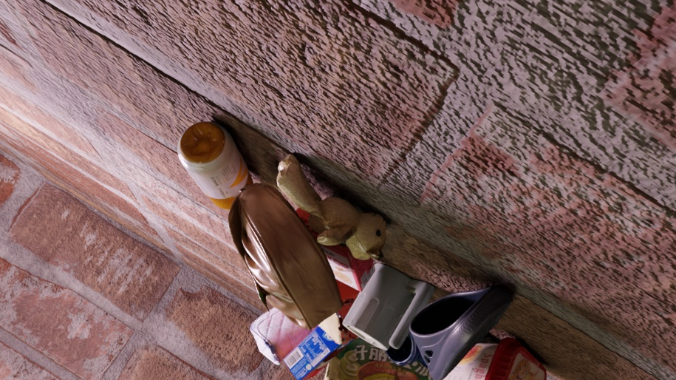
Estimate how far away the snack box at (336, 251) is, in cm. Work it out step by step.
Opposite edges: (295, 210), (373, 265)
True size ≈ 13.4 cm
Apparent size = √((373 − 295)² + (265 − 210)²) = 95 px
Focal length ≈ 680 px
Distance = focal length × true size ÷ apparent size = 680 × 13.4 ÷ 95 = 95.9 cm
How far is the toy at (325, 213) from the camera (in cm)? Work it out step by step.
Opposite edges: (276, 178), (381, 250)
True size ≈ 14.6 cm
Apparent size = √((381 − 276)² + (250 − 178)²) = 127 px
Distance = focal length × true size ÷ apparent size = 680 × 14.6 ÷ 127 = 78.2 cm
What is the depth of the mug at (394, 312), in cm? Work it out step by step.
Opposite edges: (406, 275), (367, 342)
True size ≈ 11.3 cm
Apparent size = √((406 − 367)² + (342 − 275)²) = 78 px
Distance = focal length × true size ÷ apparent size = 680 × 11.3 ÷ 78 = 98.5 cm
